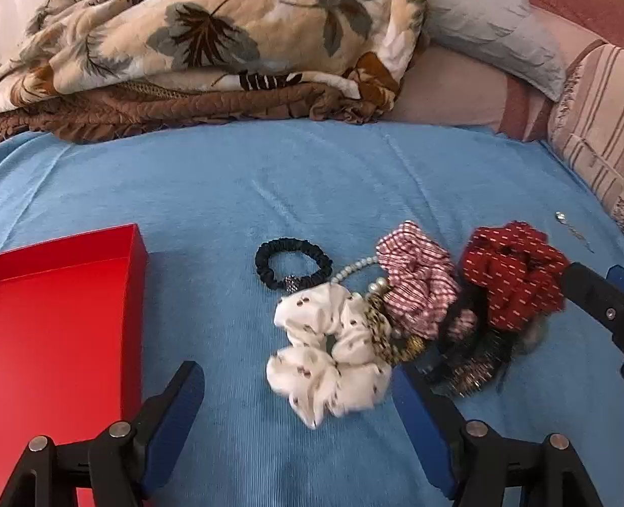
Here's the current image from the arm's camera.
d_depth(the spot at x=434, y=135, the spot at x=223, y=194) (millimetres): 147
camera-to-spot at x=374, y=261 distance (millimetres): 257
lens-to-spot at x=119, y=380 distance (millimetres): 135
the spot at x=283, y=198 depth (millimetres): 300
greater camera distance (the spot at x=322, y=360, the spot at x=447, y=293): spot at x=447, y=293
